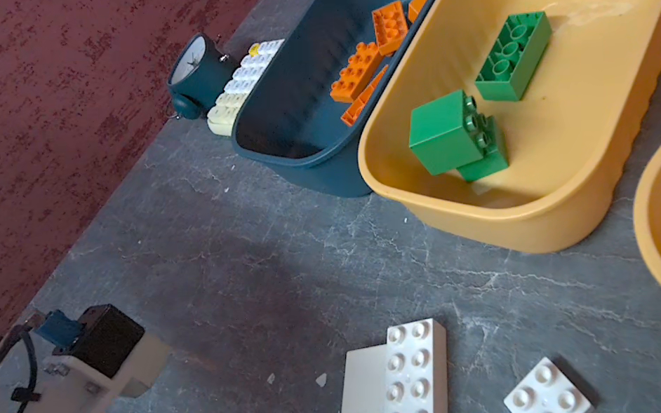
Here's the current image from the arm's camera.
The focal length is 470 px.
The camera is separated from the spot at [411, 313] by 305 millimeters.
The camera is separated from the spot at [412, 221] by 346 millimeters.
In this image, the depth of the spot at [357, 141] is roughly 340 millimeters.
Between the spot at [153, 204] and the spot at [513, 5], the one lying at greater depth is the spot at [153, 204].
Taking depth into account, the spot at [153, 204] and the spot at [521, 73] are 469 millimeters apart.
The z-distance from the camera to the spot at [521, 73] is 327 millimeters.
